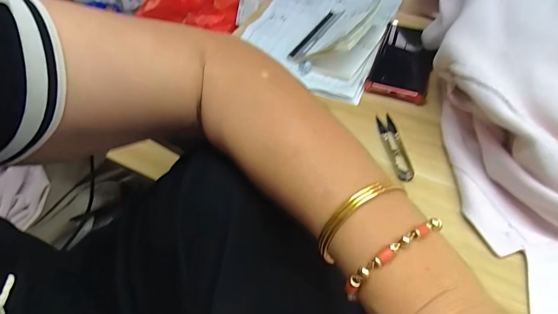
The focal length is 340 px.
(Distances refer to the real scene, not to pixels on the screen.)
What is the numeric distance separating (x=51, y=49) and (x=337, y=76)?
357mm

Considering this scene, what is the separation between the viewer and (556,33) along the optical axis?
333 mm

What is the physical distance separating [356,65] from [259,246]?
1.012 ft

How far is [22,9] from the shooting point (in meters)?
0.166

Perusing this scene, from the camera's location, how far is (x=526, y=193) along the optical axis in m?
0.322

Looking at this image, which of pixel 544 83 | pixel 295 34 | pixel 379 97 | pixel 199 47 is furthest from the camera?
pixel 295 34

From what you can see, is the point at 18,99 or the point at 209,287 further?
the point at 209,287

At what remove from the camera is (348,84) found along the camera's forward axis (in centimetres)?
45.6

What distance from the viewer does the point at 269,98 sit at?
209 mm

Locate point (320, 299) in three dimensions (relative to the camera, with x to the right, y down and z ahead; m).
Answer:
(0.032, 0.109, 0.261)

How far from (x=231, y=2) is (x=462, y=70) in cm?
41.8

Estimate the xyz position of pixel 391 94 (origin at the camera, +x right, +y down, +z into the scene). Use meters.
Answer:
(0.147, -0.081, 0.442)

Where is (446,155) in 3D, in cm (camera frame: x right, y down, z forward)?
(19.5, -0.1, 39.3)

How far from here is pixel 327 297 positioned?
0.850 feet

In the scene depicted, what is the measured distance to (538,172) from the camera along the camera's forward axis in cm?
31.1

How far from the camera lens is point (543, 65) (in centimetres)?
33.3

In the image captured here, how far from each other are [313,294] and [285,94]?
15.5cm

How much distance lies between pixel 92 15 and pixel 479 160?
39.9 cm

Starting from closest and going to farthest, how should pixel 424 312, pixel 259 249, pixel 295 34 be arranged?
pixel 424 312
pixel 259 249
pixel 295 34

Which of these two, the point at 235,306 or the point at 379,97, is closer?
the point at 235,306

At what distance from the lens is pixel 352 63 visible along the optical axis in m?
0.457

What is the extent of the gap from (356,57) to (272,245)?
319 mm

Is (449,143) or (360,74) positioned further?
(360,74)
